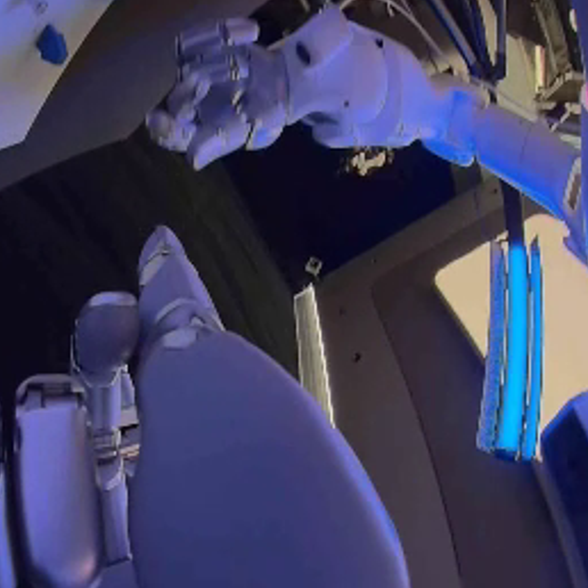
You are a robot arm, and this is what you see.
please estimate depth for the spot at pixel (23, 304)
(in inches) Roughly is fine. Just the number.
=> 19
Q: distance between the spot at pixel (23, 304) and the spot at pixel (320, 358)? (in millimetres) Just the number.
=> 2216
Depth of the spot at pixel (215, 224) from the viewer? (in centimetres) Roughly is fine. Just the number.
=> 189
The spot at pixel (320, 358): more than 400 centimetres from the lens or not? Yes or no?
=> no
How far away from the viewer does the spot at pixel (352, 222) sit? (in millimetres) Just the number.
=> 3200
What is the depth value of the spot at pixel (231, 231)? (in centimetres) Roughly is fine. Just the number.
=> 217
